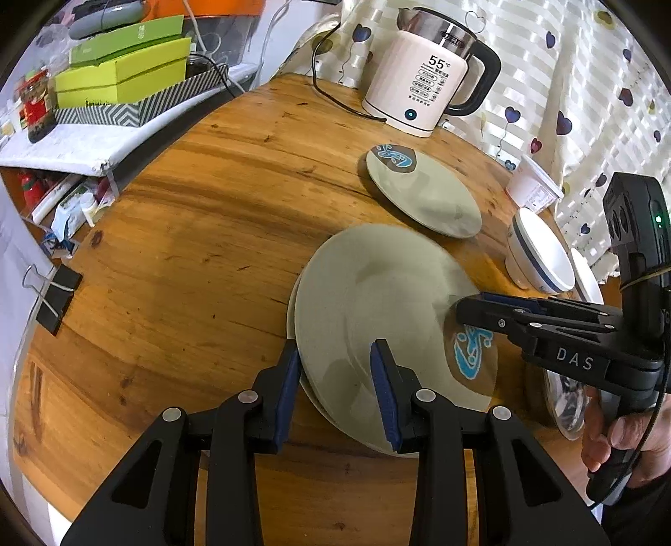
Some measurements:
Could you estimate how far the spot at (471, 406) is from the camera (cm)?
=> about 13cm
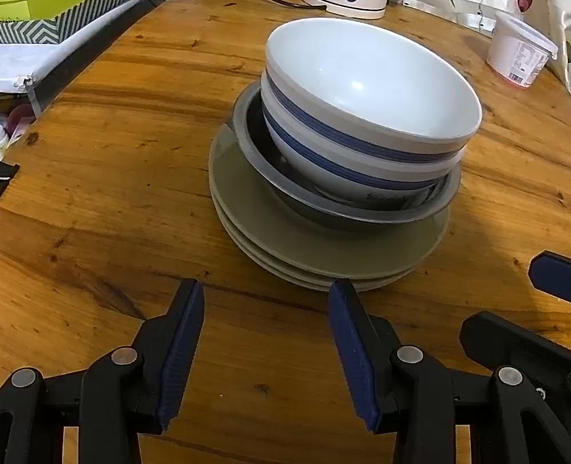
Could you estimate how far the spot at (276, 73) is from the camera (cm)?
=> about 13cm
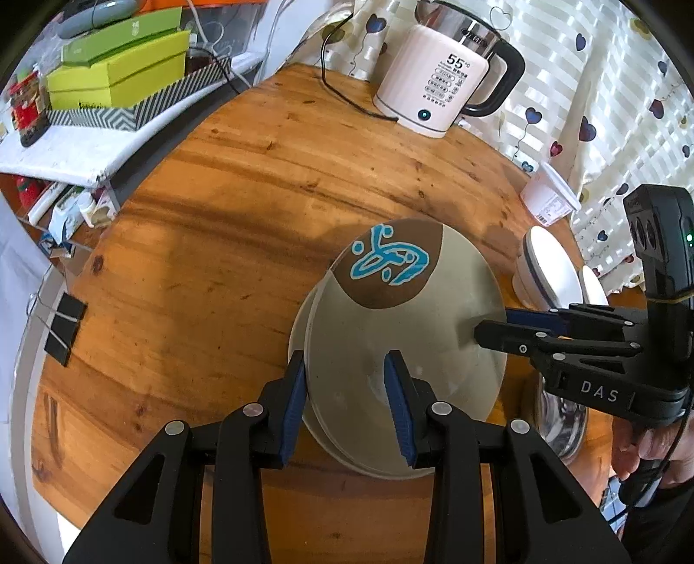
Could you estimate how far the spot at (275, 131) is from the camera (cm)?
=> about 26cm
